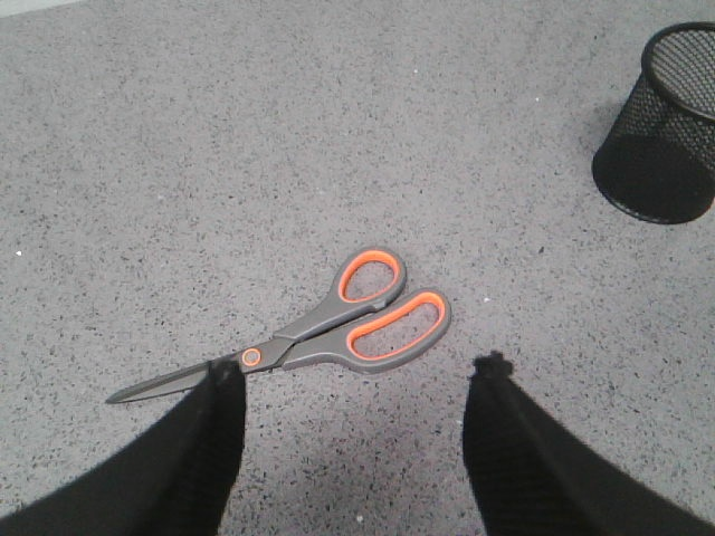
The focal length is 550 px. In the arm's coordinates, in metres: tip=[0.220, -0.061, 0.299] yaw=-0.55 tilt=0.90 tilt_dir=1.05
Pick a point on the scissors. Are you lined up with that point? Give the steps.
Scissors: at (321, 337)
Going straight down, the gripper lands at: (358, 507)
Gap right in the picture ≈ -0.022 m
Gap up in the picture ≈ 0.088 m
Picture right, in the arm's axes = (cos(yaw), sin(yaw)) = (cos(-0.55), sin(-0.55)) = (0.853, -0.523)
Picture up, in the arm's axes = (-sin(yaw), cos(yaw)) = (0.523, 0.853)
Move = gap right · picture right + gap up · picture up = -0.022 · (0.853, -0.523) + 0.088 · (0.523, 0.853) = (0.027, 0.087) m
Target = tip + move = (0.220, -0.061) + (0.027, 0.087) = (0.247, 0.026) m
Distance to move = √(0.027² + 0.087²) = 0.091 m
Lined up (within 0.02 m)? 0.091 ≥ 0.02, so no
